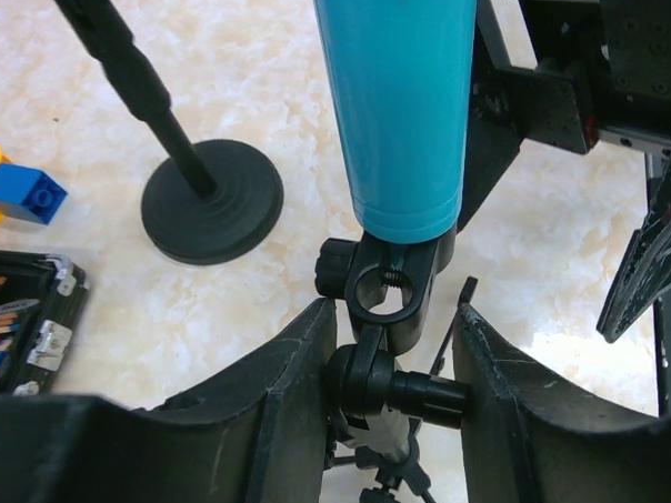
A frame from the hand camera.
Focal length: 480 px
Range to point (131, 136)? Maybe 44.2 cm.
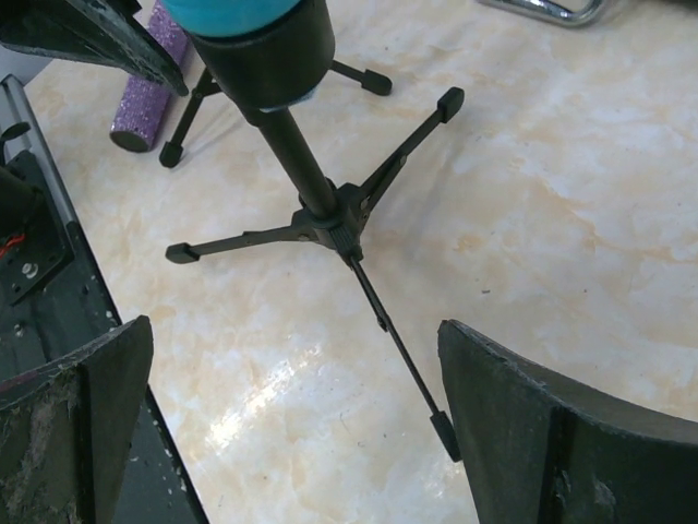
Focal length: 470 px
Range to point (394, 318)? Maybe 26.6 cm.
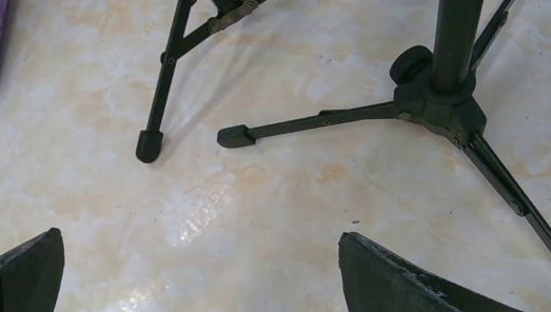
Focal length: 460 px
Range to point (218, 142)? Maybe 28.0 cm.
